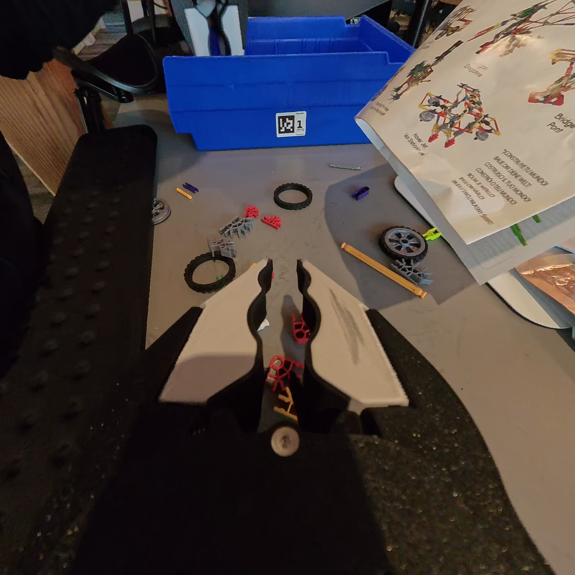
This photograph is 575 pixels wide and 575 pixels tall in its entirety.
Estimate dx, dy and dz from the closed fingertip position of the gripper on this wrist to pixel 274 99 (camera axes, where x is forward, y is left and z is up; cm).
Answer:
(14.0, 1.6, 21.3)

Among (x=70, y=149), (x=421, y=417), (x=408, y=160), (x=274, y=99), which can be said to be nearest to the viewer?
(x=421, y=417)

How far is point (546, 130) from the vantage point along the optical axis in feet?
0.340

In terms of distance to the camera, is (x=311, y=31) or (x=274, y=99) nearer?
(x=274, y=99)

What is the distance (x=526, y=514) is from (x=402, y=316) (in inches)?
4.89

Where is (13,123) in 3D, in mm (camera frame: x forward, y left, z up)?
(512, 580, 348)

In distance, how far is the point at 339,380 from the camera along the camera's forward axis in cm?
6.8

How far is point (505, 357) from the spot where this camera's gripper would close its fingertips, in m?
0.174

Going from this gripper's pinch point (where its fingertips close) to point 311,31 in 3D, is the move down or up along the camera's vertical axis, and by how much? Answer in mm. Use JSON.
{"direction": "up", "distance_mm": 401}

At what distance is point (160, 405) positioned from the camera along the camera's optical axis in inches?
2.43

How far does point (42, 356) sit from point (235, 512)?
0.189m

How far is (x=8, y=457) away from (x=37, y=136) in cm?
72.0

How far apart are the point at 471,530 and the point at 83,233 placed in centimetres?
29.6

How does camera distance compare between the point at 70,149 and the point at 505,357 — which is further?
the point at 70,149

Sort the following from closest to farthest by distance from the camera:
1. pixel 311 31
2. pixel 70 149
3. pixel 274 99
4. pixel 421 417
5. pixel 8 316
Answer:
pixel 421 417 → pixel 8 316 → pixel 274 99 → pixel 311 31 → pixel 70 149

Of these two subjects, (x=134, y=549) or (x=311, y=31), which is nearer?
(x=134, y=549)

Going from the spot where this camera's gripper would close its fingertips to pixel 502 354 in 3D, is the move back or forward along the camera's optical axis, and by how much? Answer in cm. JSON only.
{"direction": "forward", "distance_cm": 2.7}

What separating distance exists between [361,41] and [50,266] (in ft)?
1.746

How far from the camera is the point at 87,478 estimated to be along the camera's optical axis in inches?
1.92

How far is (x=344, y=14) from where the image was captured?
0.601m

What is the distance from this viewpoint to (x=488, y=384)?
167 millimetres

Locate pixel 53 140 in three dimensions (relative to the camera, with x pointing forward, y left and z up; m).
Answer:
(0.549, 0.532, 0.335)

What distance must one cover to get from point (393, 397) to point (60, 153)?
83.6 cm

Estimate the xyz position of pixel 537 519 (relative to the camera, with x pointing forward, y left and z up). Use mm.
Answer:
(128, -133, -123)

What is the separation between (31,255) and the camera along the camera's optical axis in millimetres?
197

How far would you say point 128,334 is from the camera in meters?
0.171

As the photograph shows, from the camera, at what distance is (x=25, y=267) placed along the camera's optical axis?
0.189m
